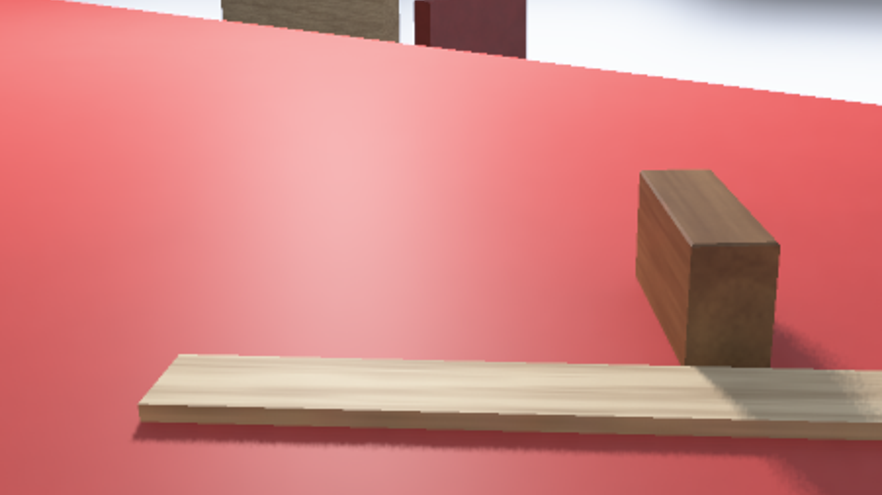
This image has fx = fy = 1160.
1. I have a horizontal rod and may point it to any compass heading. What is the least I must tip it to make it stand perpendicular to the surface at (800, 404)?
90 deg.
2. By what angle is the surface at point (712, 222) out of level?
0 deg.
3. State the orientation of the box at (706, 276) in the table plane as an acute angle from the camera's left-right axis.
89 deg.
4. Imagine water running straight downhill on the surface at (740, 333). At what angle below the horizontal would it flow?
90 deg.
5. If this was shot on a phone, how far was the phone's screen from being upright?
18 deg.
